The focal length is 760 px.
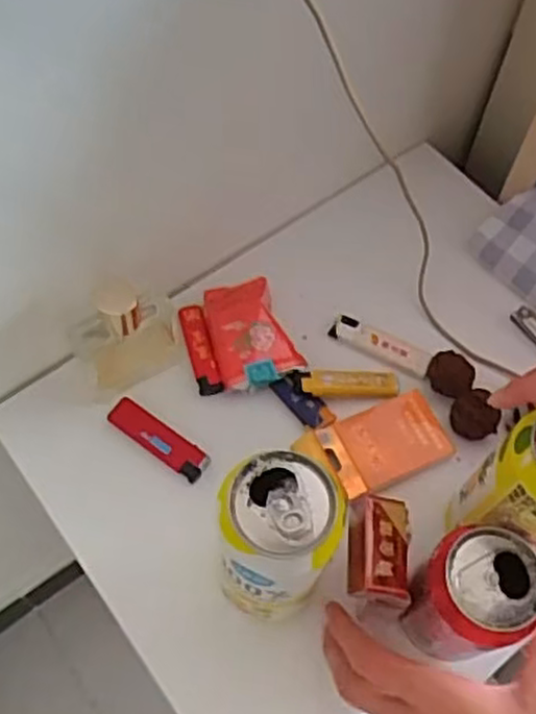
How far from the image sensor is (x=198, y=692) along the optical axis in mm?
487

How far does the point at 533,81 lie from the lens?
0.66m

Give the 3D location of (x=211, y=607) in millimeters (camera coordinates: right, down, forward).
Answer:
(-38, 165, 506)

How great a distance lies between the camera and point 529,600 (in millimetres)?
409

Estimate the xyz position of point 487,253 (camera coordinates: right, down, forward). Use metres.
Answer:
(0.181, -0.086, 0.632)

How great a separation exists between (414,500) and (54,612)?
22.79 inches

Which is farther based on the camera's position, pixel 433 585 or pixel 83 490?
pixel 83 490

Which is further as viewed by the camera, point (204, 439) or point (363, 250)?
point (363, 250)

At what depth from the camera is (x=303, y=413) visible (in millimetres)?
568

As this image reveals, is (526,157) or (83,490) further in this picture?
(526,157)

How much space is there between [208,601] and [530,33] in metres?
0.50

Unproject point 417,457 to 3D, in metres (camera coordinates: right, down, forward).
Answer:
(0.106, 0.071, 0.545)

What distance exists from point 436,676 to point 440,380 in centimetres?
22.0

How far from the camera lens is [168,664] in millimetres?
494

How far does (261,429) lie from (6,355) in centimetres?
19.4

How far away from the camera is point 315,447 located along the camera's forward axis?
1.797 feet

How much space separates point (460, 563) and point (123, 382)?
28.1 cm

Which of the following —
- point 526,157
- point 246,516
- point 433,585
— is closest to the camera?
point 246,516

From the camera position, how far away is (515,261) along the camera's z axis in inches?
24.25

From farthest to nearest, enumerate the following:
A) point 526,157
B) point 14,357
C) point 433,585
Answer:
point 526,157, point 14,357, point 433,585

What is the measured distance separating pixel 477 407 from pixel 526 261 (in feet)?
0.46

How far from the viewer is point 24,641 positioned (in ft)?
3.09

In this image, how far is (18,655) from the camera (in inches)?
36.86
